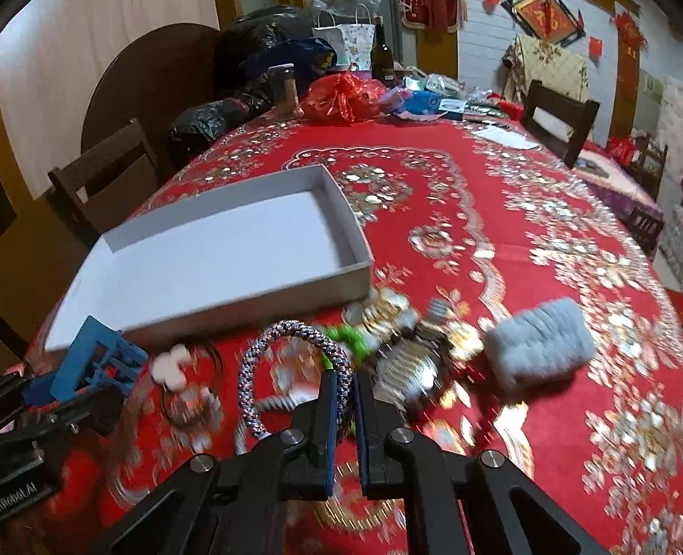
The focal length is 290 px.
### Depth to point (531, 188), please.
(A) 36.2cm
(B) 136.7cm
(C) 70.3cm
(A)

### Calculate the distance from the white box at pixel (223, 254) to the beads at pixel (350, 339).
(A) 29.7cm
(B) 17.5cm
(B)

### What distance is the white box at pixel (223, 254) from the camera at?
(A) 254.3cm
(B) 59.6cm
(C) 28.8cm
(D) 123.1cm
(C)

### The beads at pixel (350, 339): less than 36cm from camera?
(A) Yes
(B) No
(A)

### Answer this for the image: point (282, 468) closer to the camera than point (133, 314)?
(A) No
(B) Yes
(B)

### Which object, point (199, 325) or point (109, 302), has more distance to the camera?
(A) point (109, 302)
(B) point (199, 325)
(A)

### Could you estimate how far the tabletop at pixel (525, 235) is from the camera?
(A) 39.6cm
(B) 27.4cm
(B)

